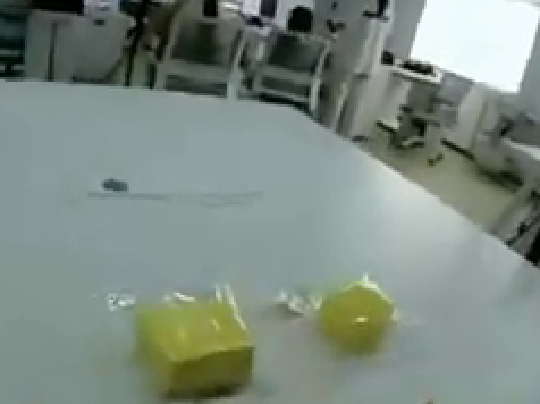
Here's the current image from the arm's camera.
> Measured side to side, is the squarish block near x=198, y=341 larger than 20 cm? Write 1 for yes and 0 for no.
0
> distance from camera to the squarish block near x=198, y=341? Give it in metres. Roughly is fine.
Estimated at 0.38 m.
